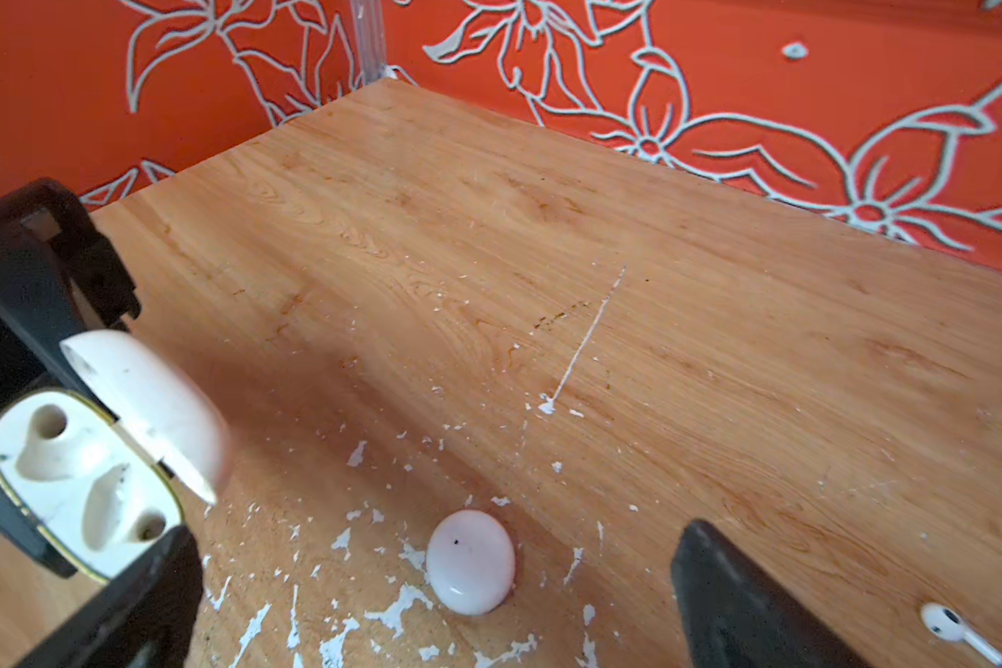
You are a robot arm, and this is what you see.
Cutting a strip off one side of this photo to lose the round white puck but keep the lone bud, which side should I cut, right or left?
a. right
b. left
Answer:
b
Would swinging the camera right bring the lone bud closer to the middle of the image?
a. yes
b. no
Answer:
a
